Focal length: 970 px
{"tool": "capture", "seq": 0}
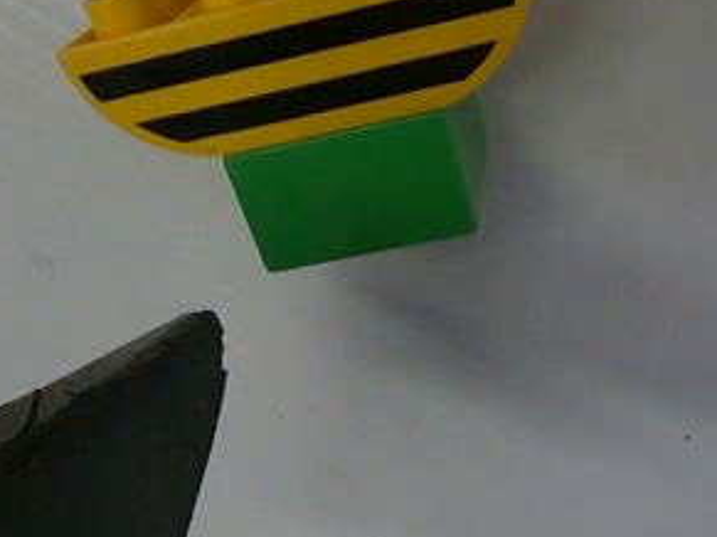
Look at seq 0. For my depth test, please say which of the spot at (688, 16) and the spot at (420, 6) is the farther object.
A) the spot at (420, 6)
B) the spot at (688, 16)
B
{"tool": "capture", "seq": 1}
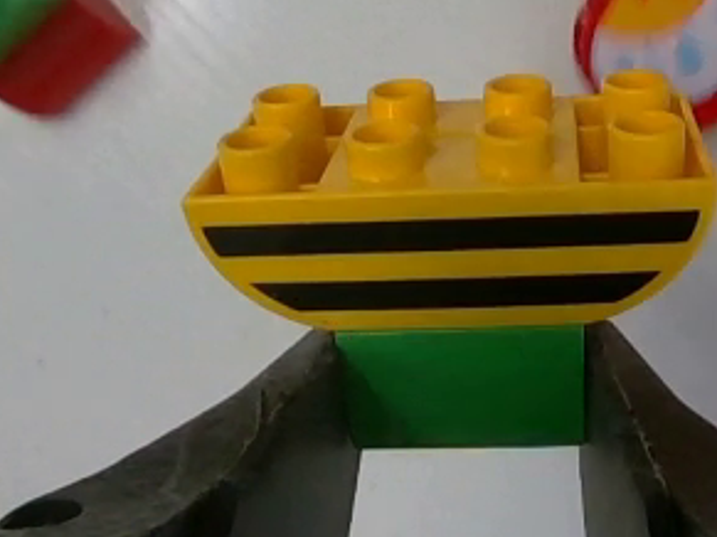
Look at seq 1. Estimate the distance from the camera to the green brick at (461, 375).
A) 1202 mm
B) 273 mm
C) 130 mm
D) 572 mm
C
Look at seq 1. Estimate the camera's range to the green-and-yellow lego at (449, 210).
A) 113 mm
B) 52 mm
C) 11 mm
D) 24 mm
A
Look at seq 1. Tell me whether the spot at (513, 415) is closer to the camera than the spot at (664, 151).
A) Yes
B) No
B
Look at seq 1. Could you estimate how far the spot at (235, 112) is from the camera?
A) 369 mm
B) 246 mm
B
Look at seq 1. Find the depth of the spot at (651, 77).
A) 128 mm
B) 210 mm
A
